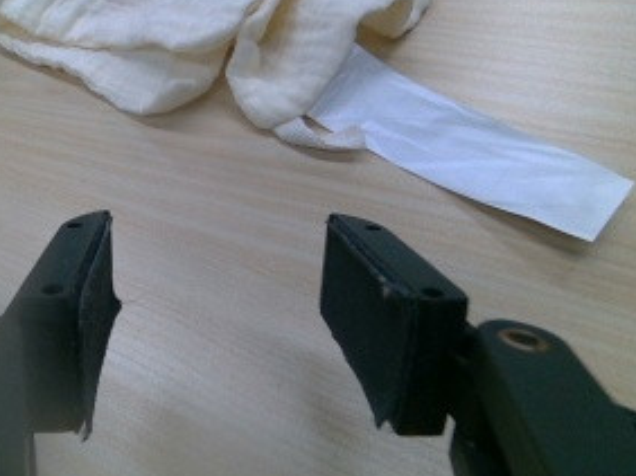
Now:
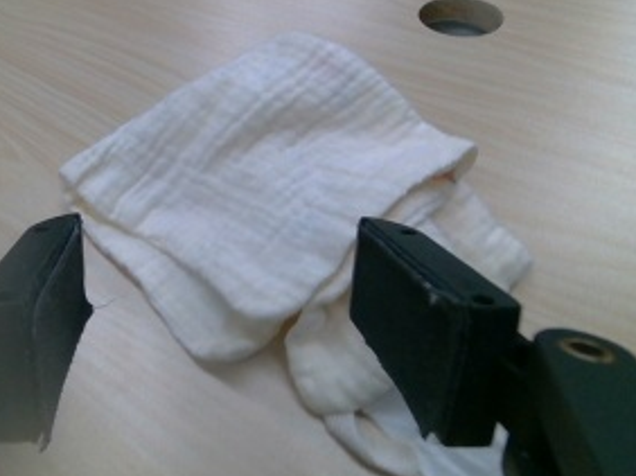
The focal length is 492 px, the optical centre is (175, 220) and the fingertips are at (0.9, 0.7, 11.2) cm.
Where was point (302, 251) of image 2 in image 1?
out of view
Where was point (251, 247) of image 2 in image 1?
[178, 3]
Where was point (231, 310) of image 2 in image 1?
[169, 55]
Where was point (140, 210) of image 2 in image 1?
[67, 20]
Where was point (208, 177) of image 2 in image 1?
out of view
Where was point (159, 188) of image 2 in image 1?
out of view
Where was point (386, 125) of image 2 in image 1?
out of view
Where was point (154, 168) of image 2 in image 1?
out of view
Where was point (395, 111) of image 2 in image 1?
out of view
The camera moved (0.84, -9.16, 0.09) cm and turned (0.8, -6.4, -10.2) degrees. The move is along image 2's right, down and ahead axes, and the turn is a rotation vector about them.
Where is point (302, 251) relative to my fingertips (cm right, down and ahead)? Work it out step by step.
In image 1: out of view, so can't triangulate
Depth by eye ≈ 18.5 cm
Right of the camera = (x − centre x) × depth ÷ focal length = (302 − 175) × 18.5 ÷ 492 = 4.8 cm
Down from the camera = (y − centre y) × depth ÷ focal length = (251 − 220) × 18.5 ÷ 492 = 1.2 cm
Offset = (right, down, depth) − fingertips = (4.8, 1.2, 18.5) − (0.9, 0.7, 11.2) = (3.9, 0.5, 7.3) cm
Between the fingers? no
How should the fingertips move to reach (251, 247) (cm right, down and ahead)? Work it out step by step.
In image 1: (178, 3)
Lens distortion: small
With the camera's turn undone = (178, 3) rotated by (-0.8, 6.4, 10.2) degrees = (271, 18)
Shift in y = 18 − 247 = -229 px
Pixels from centre = 18 − 220 = -202 px
Depth = (focal length × move down − pixels from centre × move ahead) ÷ shift = (492 × (-9.16) − (-202) × 0.09) ÷ (-229) = (-4506.72 − (-18.18)) ÷ (-229) = -4488.54 ÷ (-229) = 19.6 cm
Right of the camera = (x − centre x) × depth ÷ focal length = (251 − 175) × 19.6 ÷ 492 = 3.0 cm
Down from the camera = (y − centre y) × depth ÷ focal length = (247 − 220) × 19.6 ÷ 492 = 1.1 cm
Offset = (right, down, depth) − fingertips = (3.0, 1.1, 19.6) − (0.9, 0.7, 11.2) = (2.1, 0.4, 8.4) cm
Between the fingers? no
